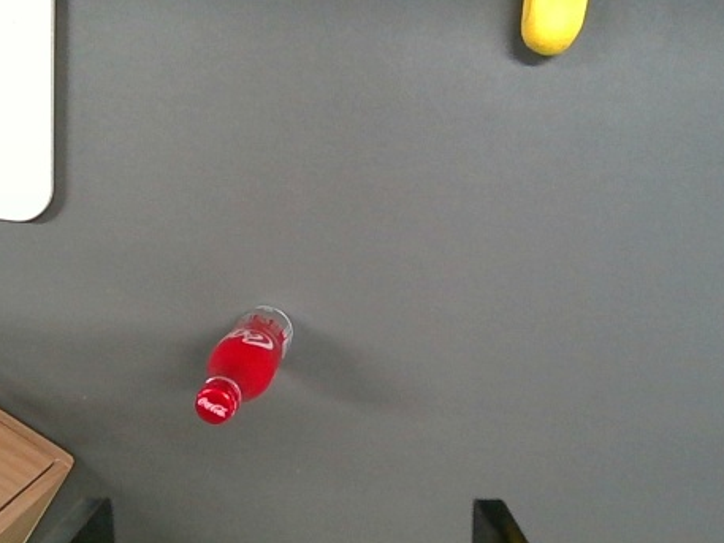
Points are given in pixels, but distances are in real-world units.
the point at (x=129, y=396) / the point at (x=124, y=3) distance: 37.0 centimeters.
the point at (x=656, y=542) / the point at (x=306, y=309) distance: 42.6 centimeters.
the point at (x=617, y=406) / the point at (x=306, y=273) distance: 32.5 centimeters.
